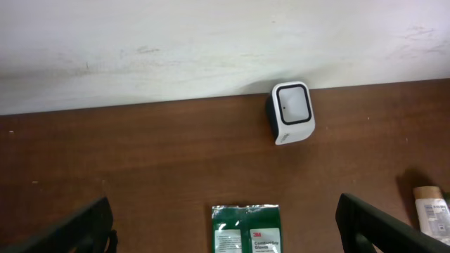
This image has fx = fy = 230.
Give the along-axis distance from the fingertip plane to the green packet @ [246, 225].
About 25 centimetres
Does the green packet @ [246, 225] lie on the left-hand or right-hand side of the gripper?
Right
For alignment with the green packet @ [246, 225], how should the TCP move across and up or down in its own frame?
Right: 4 centimetres, then down: 30 centimetres
